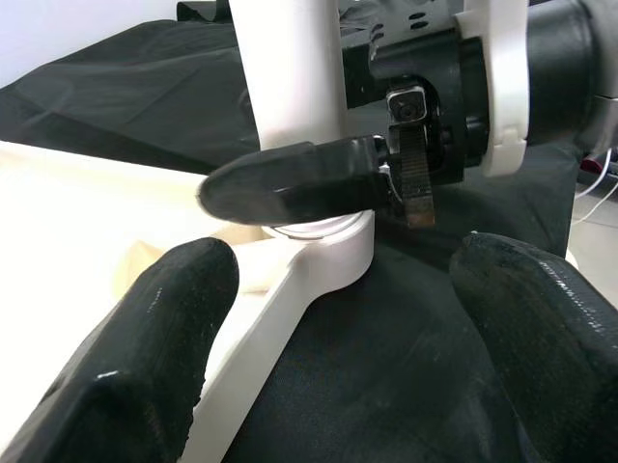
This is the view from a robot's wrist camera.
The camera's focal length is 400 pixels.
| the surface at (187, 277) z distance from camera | 77 mm |
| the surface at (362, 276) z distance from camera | 203 mm |
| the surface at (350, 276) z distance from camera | 195 mm |
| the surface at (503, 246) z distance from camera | 82 mm |
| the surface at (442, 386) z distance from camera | 161 mm |
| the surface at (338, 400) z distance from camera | 157 mm |
